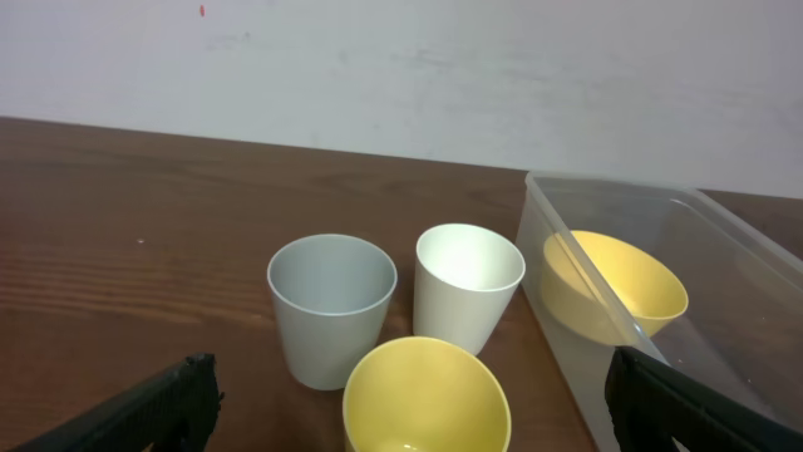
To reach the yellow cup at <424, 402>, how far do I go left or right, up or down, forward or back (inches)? Right 0.5 inches; down 4.5 inches; forward 3.5 inches.
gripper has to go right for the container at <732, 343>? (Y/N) Y.
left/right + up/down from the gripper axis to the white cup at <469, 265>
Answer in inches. Right 2.0 inches; down 3.8 inches.
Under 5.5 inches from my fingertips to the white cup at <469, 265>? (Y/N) N.
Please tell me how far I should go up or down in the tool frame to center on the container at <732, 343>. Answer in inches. Down 6.6 inches.
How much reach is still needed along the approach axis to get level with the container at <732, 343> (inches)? ~7.7 inches.
